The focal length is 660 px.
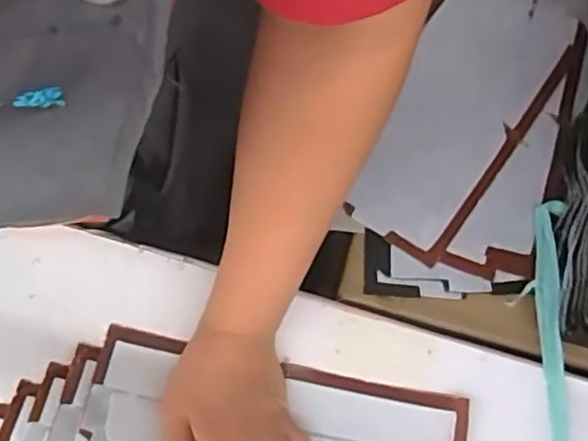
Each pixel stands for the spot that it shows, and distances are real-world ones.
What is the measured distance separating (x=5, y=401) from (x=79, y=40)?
303 millimetres

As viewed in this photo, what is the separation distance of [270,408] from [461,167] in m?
0.26

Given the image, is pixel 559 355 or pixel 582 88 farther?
pixel 582 88

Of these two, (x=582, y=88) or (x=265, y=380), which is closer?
(x=265, y=380)

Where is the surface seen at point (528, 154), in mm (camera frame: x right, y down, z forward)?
(184, -49, 541)

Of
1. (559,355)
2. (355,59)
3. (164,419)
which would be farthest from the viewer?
(559,355)

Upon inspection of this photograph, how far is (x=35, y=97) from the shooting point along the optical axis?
0.23 meters

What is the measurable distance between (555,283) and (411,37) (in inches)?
9.07

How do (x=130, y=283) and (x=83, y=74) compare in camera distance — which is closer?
(x=83, y=74)

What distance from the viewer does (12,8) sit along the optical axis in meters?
0.18

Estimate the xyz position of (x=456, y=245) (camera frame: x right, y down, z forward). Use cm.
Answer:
(12.3, 2.1, 50.9)

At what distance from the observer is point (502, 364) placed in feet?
1.46

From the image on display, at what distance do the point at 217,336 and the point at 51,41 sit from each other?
0.23 m

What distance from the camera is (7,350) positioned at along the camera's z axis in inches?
17.06

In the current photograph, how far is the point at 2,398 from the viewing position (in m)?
0.42

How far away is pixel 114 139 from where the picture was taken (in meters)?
0.23

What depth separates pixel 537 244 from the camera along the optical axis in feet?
1.65

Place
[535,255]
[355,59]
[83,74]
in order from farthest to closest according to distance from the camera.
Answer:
[535,255], [355,59], [83,74]

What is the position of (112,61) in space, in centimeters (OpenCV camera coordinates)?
(-5.7, -4.8, 21.2)

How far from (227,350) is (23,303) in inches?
6.27

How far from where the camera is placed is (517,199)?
523mm

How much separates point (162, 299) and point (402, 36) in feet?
0.76

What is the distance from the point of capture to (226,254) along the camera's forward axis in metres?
0.40
